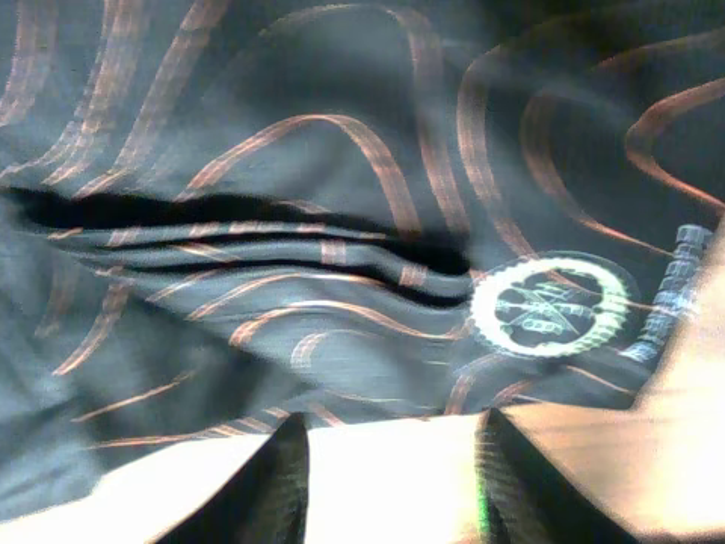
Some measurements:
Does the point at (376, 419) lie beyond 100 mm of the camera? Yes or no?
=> yes
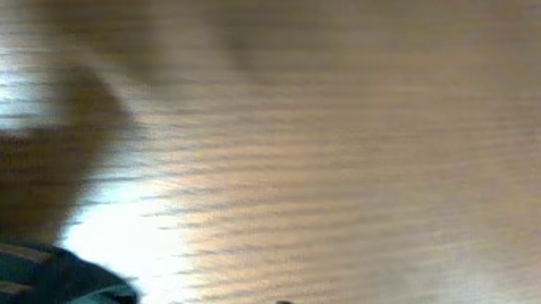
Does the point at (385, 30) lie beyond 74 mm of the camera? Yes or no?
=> yes
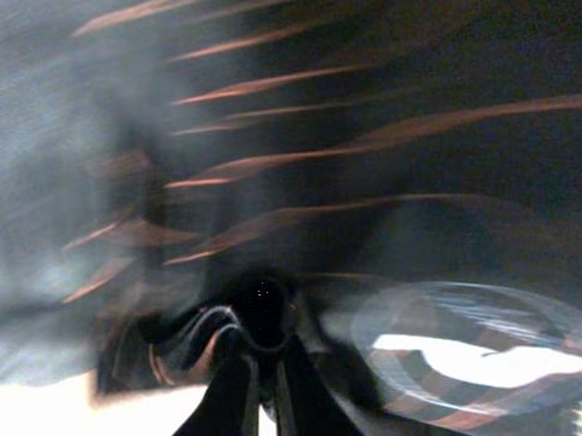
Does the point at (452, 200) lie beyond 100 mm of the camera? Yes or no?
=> no
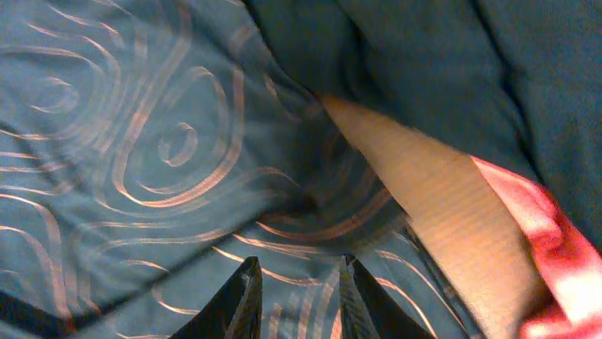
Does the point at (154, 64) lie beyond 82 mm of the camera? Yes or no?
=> yes
